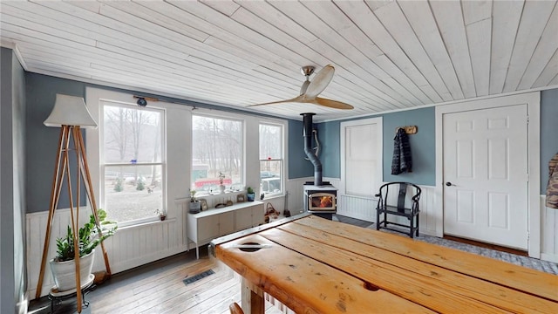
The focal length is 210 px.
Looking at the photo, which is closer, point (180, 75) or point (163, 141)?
point (180, 75)

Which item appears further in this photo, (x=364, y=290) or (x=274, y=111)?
(x=274, y=111)

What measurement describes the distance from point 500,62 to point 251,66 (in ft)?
7.66

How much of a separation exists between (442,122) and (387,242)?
132 inches

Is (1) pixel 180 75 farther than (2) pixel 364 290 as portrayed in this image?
Yes

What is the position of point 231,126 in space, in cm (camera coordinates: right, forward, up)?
(-84, 379, 53)

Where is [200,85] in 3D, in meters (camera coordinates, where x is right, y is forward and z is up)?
(-0.96, 2.60, 0.87)

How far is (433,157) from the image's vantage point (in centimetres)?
371

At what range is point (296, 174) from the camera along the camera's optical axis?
4.95m

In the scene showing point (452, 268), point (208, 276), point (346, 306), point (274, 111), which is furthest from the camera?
point (274, 111)

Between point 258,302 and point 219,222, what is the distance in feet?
7.50

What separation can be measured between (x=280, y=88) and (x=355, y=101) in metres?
1.38

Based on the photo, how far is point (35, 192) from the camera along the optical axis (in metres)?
2.15

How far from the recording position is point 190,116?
3.20 m

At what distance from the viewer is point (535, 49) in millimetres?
1740

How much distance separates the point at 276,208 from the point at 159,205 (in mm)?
2275

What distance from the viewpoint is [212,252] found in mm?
1220

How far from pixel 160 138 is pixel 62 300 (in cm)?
195

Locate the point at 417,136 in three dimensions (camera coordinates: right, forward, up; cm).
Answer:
(250, 389, 37)

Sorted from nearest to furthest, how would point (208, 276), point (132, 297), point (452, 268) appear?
point (452, 268) → point (132, 297) → point (208, 276)

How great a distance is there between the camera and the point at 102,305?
2.04 m

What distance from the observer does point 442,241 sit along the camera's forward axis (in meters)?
3.49

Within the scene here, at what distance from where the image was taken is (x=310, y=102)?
2006 millimetres
